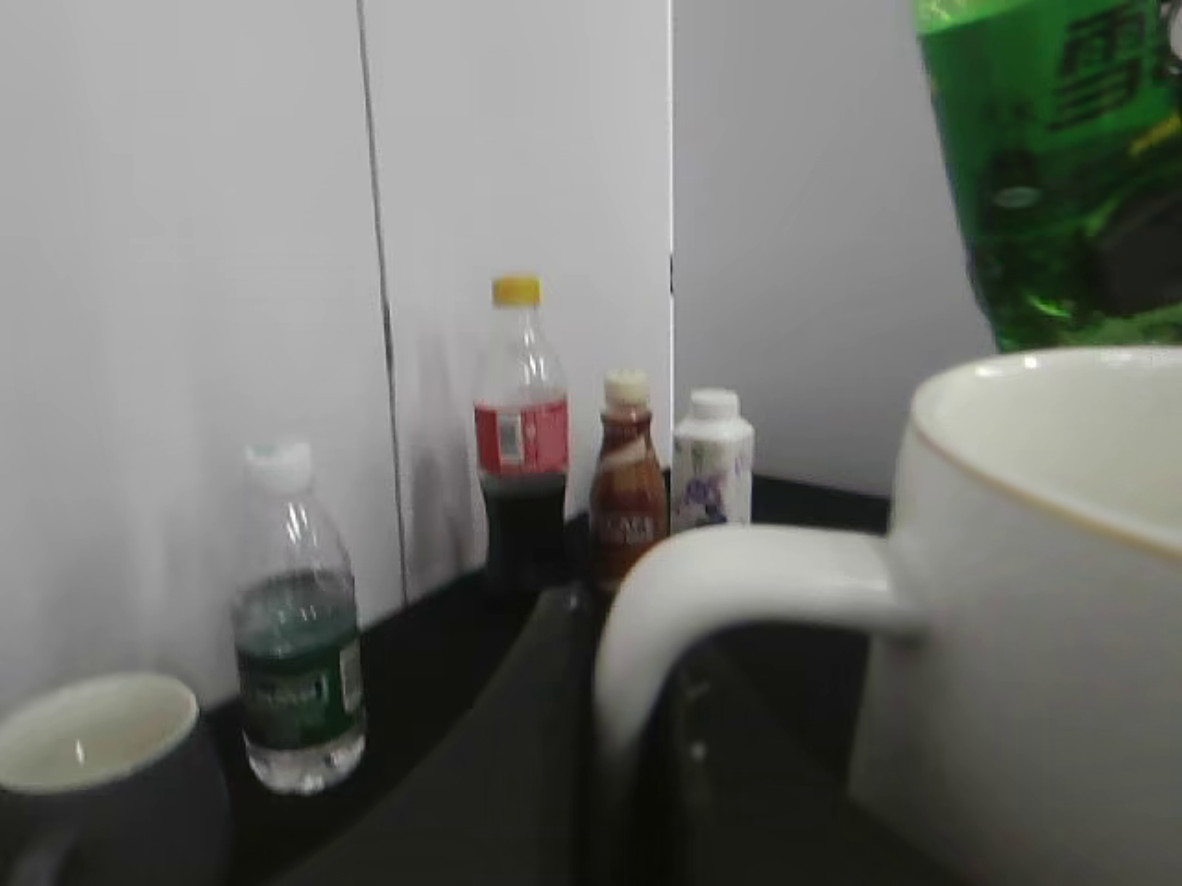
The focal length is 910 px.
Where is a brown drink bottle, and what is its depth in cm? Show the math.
Pixel: (627, 484)
Edge pixels: (593, 480), (663, 480)
Apparent size = 663 - 593 = 70 px
Real size ~ 5.0 cm
Distance from the camera = focal length * real size / apparent size = 910 * 5.0 / 70 = 65.0 cm
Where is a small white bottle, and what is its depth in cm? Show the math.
Pixel: (711, 464)
Edge pixels: (672, 459), (753, 463)
Apparent size = sqrt((753 - 672)**2 + (463 - 459)**2) = 81 px
Real size ~ 6.5 cm
Distance from the camera = focal length * real size / apparent size = 910 * 6.5 / 81 = 73.0 cm
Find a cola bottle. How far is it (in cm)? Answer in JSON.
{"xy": [521, 445], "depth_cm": 57.5}
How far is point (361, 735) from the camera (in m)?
0.478
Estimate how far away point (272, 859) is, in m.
0.410
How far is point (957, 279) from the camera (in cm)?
75.6
